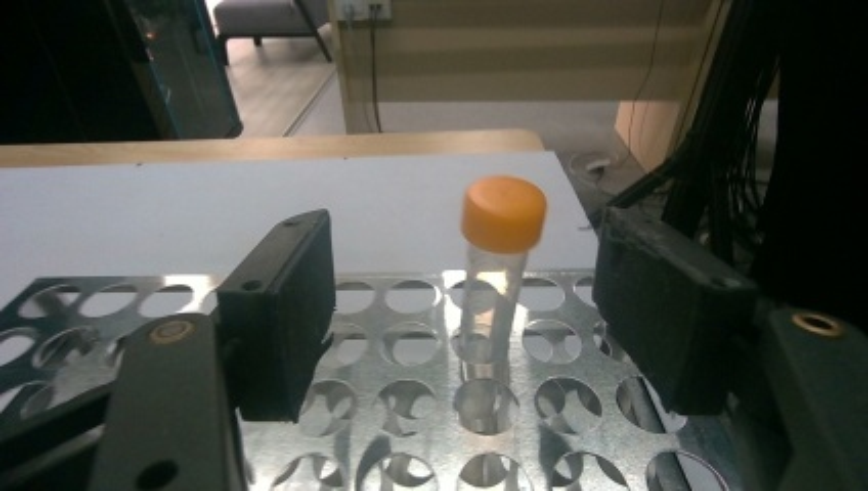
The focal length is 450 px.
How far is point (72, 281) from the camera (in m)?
0.180
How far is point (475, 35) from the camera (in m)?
1.392
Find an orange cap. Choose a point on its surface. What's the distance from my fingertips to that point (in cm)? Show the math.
Where the fingertips would meet: at (468, 271), depth ≈ 11.2 cm
Orange cap: at (504, 201), depth ≈ 11.1 cm
Forward = object depth - fingertip depth = 11.1 - 11.2 = -0.1 cm
Right of the fingertips ≈ 0.9 cm
Down from the fingertips ≈ -1.7 cm
Distance = √(forward² + right² + down²) = √((-0.1)² + 0.9² + (-1.7)²) = 1.9 cm
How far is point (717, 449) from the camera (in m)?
0.116
